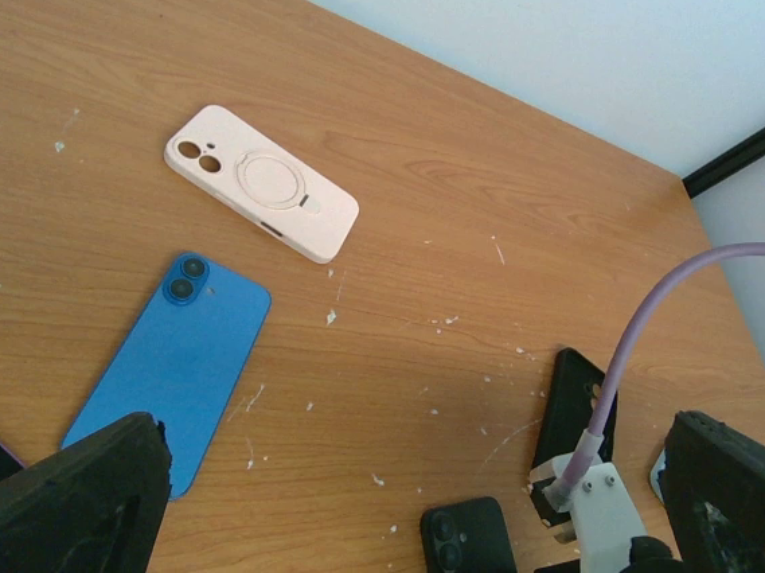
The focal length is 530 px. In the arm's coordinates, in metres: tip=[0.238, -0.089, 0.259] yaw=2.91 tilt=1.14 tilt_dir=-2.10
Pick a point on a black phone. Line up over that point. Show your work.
Black phone: at (467, 540)
Spot straight below the gripper: (151, 559)
Error right in the image ≈ 0.201 m
Error up in the image ≈ 0.023 m
Image right, in the arm's axes = (cos(yaw), sin(yaw)) = (cos(2.91), sin(2.91)) = (-0.973, 0.230)
Image up, in the arm's axes = (-sin(yaw), cos(yaw)) = (-0.230, -0.973)
Move = error right × image right + error up × image up = 0.201 × (-0.973, 0.230) + 0.023 × (-0.230, -0.973) = (-0.201, 0.024) m
Target = tip + move = (0.238, -0.089) + (-0.201, 0.024) = (0.037, -0.065) m
Distance to move = √((-0.201)² + 0.024²) = 0.202 m
Lined up to begin with (within 0.02 m)? 0.202 ≥ 0.02, so no
